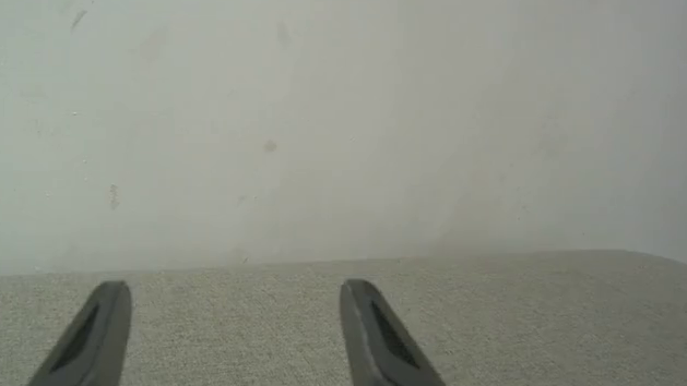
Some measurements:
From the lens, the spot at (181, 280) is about 12.0 inches away.
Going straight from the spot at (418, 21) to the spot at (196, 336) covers 12.8 inches.
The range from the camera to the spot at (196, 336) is 10.0 inches.
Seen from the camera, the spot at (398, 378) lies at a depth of 3.2 inches.
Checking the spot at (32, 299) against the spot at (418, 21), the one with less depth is the spot at (32, 299).
